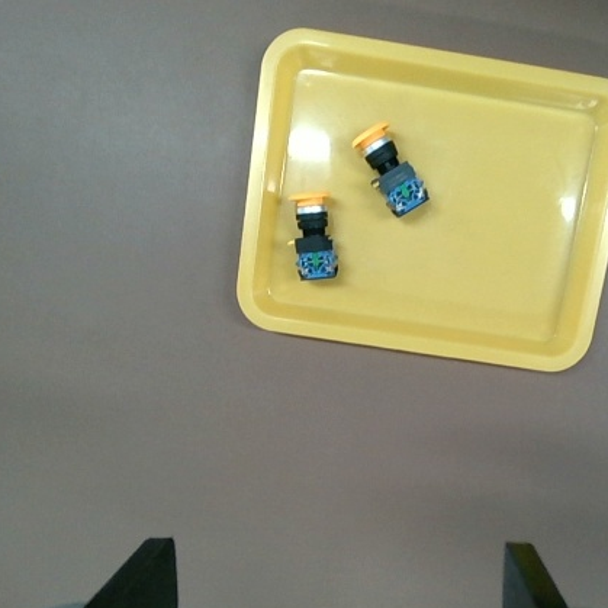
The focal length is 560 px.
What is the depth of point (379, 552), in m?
0.587
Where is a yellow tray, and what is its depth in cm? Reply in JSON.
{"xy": [489, 274], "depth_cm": 54.3}
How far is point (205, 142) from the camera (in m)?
0.522
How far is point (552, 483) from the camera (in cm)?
57.6
